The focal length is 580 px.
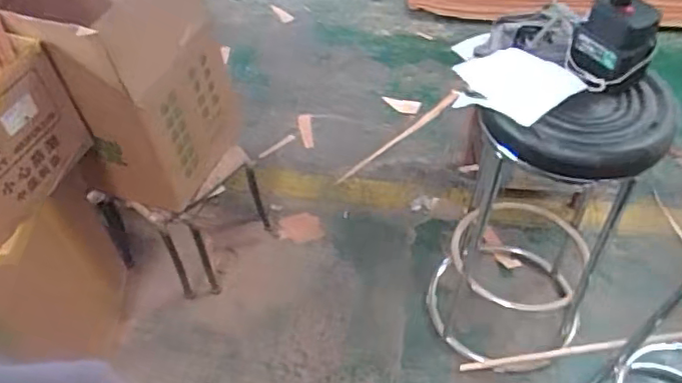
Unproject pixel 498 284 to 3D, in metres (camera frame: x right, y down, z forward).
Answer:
(0.451, 0.268, 1.653)

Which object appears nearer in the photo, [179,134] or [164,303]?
[179,134]

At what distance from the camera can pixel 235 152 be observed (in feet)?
4.842

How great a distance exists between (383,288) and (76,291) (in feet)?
2.621

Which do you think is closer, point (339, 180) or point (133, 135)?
point (133, 135)

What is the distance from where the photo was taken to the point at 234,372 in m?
1.447

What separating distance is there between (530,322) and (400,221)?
47.7 centimetres

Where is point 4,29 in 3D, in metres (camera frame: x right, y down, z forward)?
(-0.606, -0.291, 1.047)

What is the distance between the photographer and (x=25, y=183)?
3.536ft

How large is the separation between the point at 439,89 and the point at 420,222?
61.7 centimetres

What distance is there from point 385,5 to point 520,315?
1.552 meters

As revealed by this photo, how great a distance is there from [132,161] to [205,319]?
0.540m

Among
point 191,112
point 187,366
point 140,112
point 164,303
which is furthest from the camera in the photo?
point 164,303

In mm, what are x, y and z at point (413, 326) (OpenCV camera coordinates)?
(195, 366, 1548)

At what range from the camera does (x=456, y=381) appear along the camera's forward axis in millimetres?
1430

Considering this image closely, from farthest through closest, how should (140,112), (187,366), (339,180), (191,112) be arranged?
(339,180), (187,366), (191,112), (140,112)

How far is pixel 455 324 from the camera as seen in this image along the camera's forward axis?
1517mm

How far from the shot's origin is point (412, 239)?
1.734 metres

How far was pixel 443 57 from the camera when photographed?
7.721 ft

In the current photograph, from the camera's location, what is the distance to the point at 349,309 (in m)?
1.568

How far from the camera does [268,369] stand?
1.449 m

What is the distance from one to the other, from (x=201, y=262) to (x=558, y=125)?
0.927m
